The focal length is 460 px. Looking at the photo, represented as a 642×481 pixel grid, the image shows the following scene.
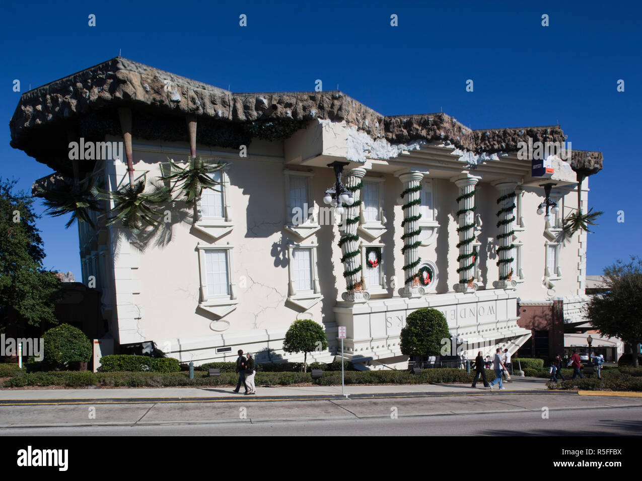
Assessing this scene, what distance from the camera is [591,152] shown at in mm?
34547

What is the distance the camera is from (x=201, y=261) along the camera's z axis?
64.4 ft

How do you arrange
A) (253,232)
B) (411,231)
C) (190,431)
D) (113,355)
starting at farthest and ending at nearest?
(411,231)
(253,232)
(113,355)
(190,431)

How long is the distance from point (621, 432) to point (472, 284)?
55.8 ft

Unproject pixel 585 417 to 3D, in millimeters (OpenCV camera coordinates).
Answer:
(7445, 4984, 12912)

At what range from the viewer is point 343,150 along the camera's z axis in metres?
20.8

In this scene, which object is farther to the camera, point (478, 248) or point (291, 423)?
point (478, 248)

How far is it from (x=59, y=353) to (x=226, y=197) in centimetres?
885

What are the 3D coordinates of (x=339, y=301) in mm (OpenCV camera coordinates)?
(941, 3090, 23113)

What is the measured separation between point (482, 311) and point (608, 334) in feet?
28.0

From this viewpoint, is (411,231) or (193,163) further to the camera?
(411,231)

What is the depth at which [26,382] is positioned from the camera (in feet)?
49.2

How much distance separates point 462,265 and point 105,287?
1964cm

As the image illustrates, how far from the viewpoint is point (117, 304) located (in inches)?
696

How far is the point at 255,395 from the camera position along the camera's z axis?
1435cm

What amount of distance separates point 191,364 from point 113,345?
499 centimetres

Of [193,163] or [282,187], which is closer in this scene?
[193,163]

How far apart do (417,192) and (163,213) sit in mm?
13429

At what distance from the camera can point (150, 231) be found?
18.6m

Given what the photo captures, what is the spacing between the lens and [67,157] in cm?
2248

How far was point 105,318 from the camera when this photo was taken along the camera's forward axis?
1968 centimetres

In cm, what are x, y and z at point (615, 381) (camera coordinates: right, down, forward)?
(1160, 556, 1806)

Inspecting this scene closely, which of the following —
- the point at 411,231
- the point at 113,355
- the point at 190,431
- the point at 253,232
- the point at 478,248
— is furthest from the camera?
the point at 478,248
